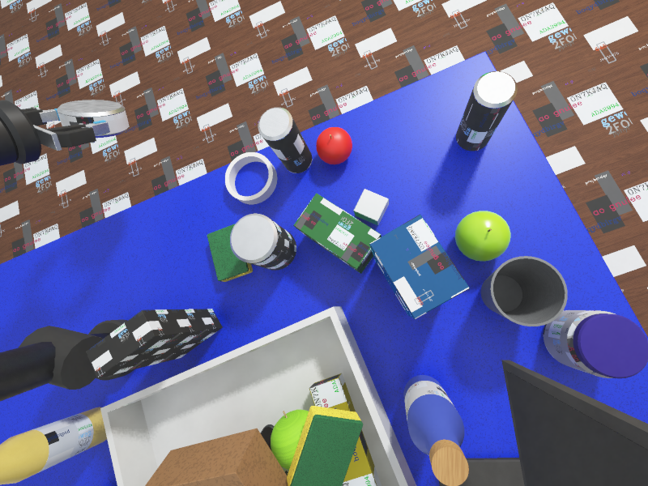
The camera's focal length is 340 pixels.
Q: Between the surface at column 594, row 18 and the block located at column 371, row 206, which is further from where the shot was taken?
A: surface at column 594, row 18
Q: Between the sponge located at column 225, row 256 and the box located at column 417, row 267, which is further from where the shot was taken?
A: sponge
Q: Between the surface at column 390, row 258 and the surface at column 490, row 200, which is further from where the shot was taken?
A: surface at column 490, row 200
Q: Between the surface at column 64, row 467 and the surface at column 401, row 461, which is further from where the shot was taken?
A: surface at column 64, row 467
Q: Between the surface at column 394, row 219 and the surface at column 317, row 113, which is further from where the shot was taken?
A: surface at column 317, row 113
